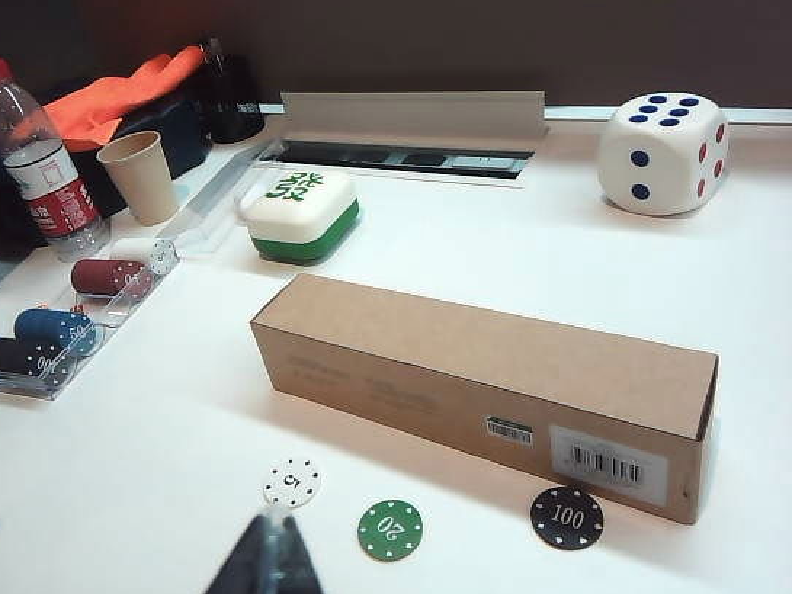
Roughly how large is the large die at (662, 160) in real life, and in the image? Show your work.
Actual size ≈ 10.7 cm
Endpoints: (662, 93), (662, 214)
Size in the image = 214 − 93 = 121 px
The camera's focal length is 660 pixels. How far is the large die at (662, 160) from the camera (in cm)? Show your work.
Depth = focal length × actual size ÷ size in the image = 660 × 10.7 ÷ 121 = 58.4 cm
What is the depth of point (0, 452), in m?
0.530
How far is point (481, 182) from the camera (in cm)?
69.6
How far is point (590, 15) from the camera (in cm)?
67.1
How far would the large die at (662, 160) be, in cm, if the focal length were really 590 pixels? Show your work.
Depth = focal length × actual size ÷ size in the image = 590 × 10.7 ÷ 121 = 52.2 cm
